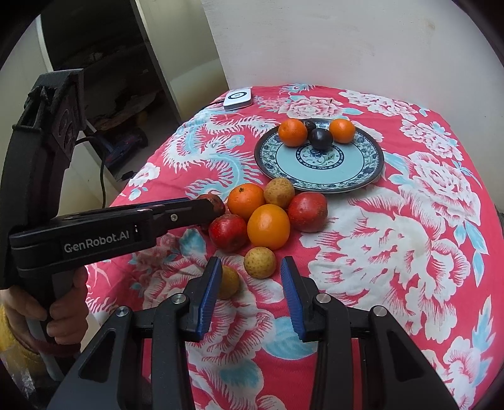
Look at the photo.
The tan fruit width?
[a] 0.02 m [b] 0.23 m [c] 0.11 m [d] 0.05 m
a
Give me the range from the camera to the tan fruit.
[a] 0.05 m [b] 0.08 m [c] 0.04 m [d] 0.13 m
d
